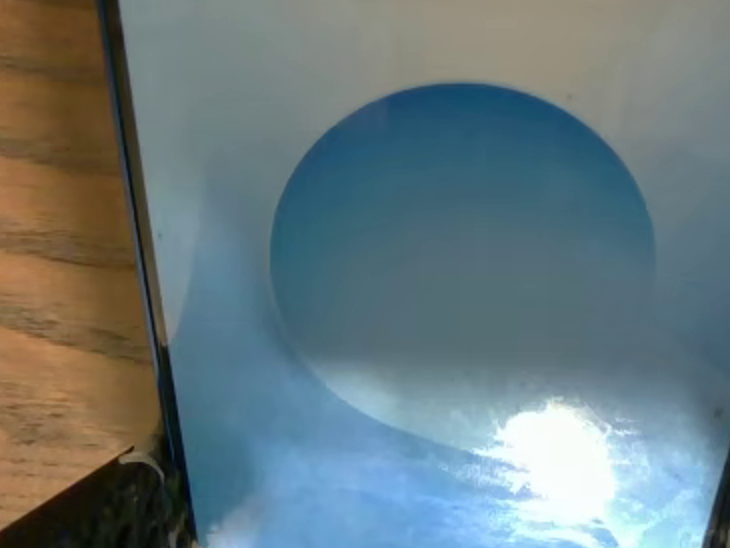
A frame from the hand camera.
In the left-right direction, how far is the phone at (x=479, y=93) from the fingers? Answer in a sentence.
The lateral move that lines the hand up with the phone is 0.3 centimetres right.
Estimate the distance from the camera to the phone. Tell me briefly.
The depth of the phone is 7.0 centimetres.
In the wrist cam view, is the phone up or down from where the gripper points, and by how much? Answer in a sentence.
According to the wrist camera, the phone sits relative to the claw's center line at 5.7 centimetres up.
